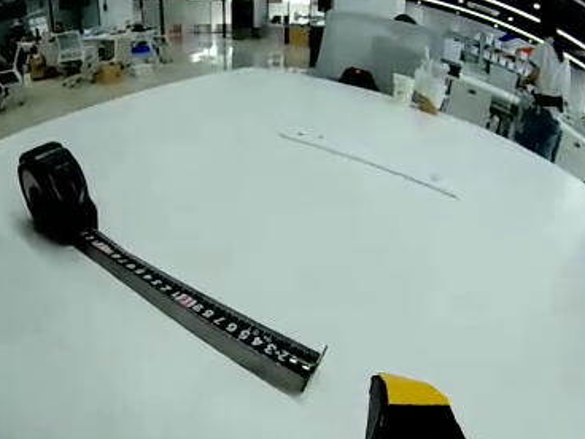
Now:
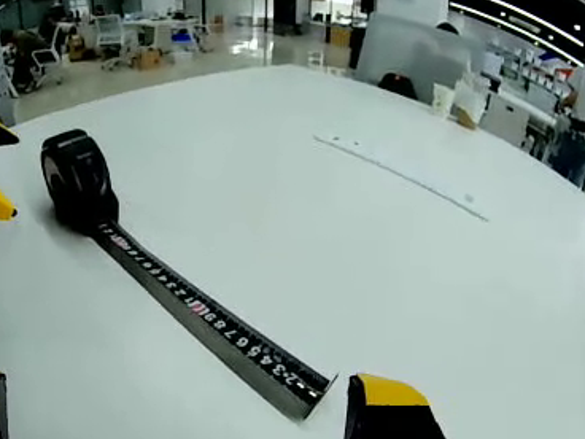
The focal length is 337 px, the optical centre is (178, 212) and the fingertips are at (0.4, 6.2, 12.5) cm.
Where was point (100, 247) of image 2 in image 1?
[83, 253]
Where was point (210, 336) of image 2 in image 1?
[199, 325]
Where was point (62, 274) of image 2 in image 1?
[45, 281]
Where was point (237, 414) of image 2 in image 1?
[234, 394]
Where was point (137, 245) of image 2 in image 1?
[119, 249]
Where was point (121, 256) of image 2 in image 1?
[104, 260]
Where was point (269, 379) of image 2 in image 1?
[261, 358]
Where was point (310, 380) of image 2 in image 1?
[302, 355]
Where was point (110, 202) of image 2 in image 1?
[89, 210]
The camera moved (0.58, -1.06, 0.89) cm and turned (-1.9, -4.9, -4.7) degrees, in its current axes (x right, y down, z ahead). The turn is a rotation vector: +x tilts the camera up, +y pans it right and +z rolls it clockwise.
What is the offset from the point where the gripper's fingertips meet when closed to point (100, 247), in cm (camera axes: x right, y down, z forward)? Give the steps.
Match in image 1: (83, 253)
Lens distortion: small
With the camera's turn undone = (83, 253) rotated by (1.9, 4.9, 4.7) degrees = (111, 234)
Disparity in y = 234 - 247 = -13 px
Pixels from centre = 234 - 212 = 22 px
Depth = (focal length × move down - pixels from centre × move ahead) / disparity = (337 × (-1.06) - 22 × 0.89) / (-13) = (-357.22 - 19.58) / (-13) = -376.8 / (-13) = 29.0 cm
Right of the camera = (x - centre x) × depth / focal length = (100 - 178) × 29.0 / 337 = -6.7 cm
Down from the camera = (y - centre y) × depth / focal length = (247 - 212) × 29.0 / 337 = 3.0 cm
From the fingertips = (right, down, depth) - fingertips = (-6.7, 3.0, 29.0) - (0.4, 6.2, 12.5) = (-7.1, -3.2, 16.5) cm
Between the fingers? no
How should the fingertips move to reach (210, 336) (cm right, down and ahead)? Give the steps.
Match in image 1: (199, 325)
Lens distortion: too large to triangulate
Depth ≈ 20.5 cm
Right of the camera ≈ 2.1 cm
Down from the camera ≈ 7.9 cm
From the fingertips = (right, down, depth) - fingertips = (2.1, 7.9, 20.5) - (0.4, 6.2, 12.5) = (1.7, 1.7, 8.0) cm
Between the fingers? no
